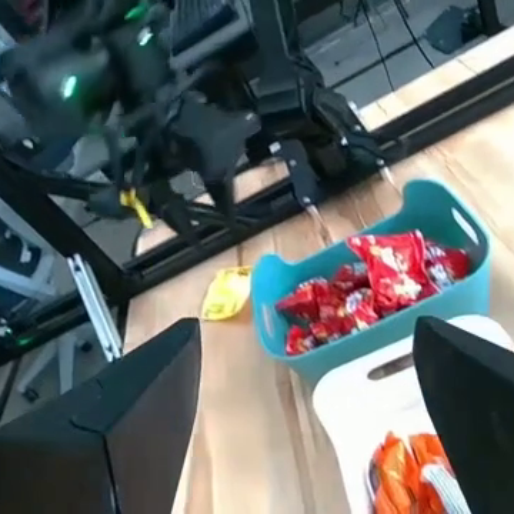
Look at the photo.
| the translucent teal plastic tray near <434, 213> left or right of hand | Right. |
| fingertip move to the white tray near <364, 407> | Right: 6 centimeters, then down: 18 centimeters, then forward: 20 centimeters. |
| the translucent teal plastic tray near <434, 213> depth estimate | 45 centimeters. |
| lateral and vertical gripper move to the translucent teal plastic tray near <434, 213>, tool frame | Right: 15 centimeters, then down: 6 centimeters. |
